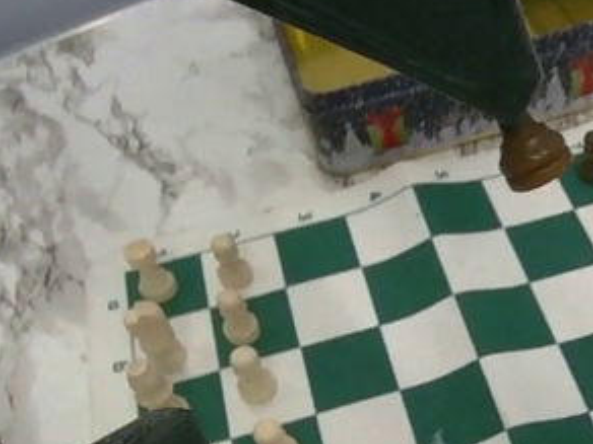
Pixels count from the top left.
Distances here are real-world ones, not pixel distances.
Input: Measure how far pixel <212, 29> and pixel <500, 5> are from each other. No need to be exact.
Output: They're about 44 centimetres apart.
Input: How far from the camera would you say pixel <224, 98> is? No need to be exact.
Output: The camera is 54 centimetres from pixel <224, 98>.
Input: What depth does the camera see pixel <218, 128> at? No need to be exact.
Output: It's roughly 52 centimetres from the lens.
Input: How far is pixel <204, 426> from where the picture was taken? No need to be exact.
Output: Somewhere near 39 centimetres.
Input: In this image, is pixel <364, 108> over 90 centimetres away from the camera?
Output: No.
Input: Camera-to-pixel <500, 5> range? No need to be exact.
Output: I'd say 17 centimetres.
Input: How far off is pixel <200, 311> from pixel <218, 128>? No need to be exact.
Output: Roughly 13 centimetres in a straight line.
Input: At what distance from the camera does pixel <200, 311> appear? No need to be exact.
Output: The depth is 43 centimetres.
